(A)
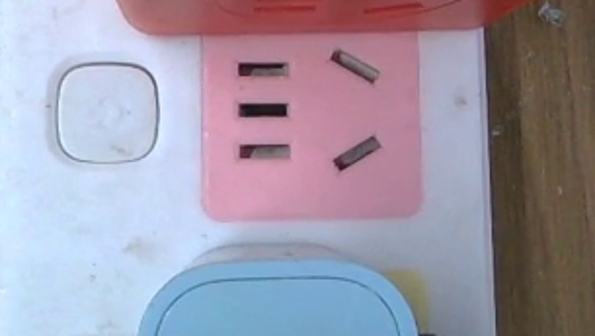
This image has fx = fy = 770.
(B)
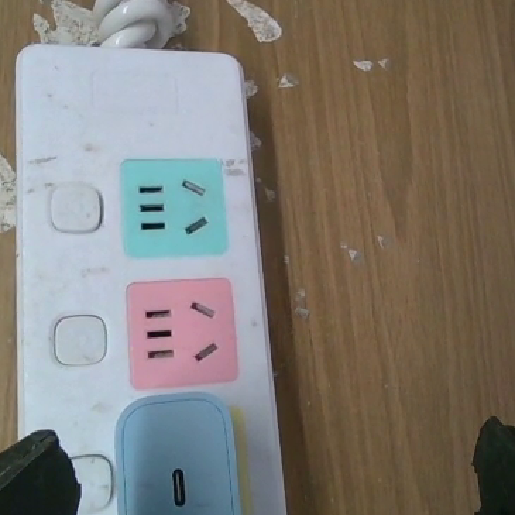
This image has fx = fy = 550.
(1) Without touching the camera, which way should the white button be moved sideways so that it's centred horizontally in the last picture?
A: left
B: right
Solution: B
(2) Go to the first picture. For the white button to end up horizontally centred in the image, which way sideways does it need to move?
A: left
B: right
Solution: B
